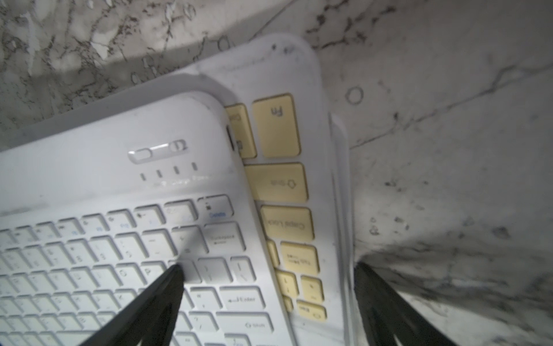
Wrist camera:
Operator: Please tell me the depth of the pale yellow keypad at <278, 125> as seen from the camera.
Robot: 6.6 cm
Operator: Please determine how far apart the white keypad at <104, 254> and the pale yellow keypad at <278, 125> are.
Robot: 11.5 cm
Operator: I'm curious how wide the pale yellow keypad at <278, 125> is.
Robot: 1.4 cm
